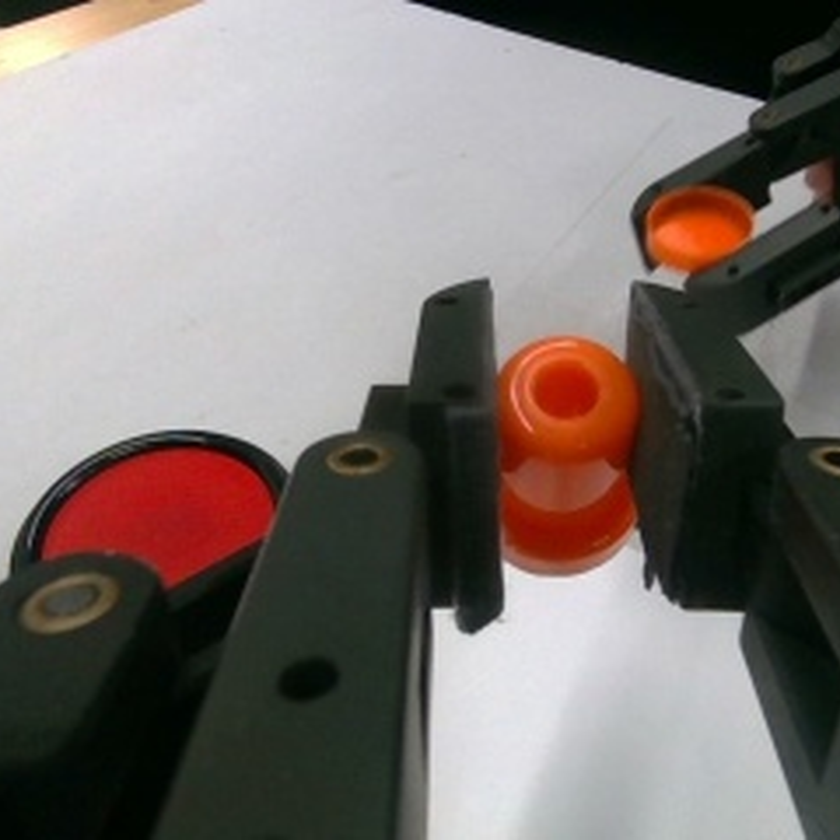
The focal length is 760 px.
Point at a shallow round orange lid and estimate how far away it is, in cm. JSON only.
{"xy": [701, 218], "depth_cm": 19.9}
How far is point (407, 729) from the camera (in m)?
0.05
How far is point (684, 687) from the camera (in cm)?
18.7
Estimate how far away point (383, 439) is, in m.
0.08
